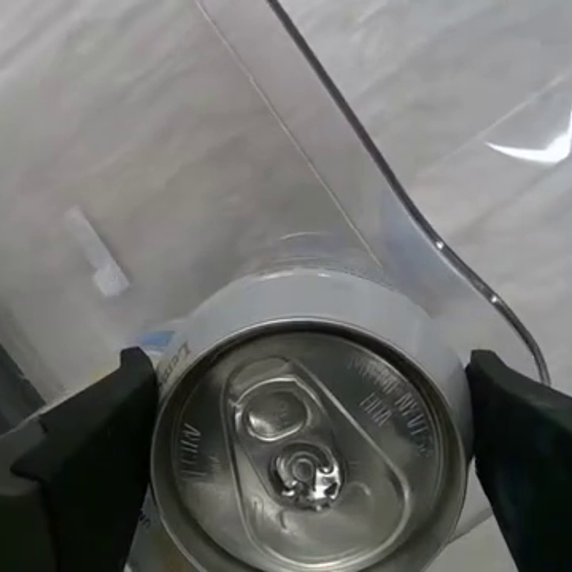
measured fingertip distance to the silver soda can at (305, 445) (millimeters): 16
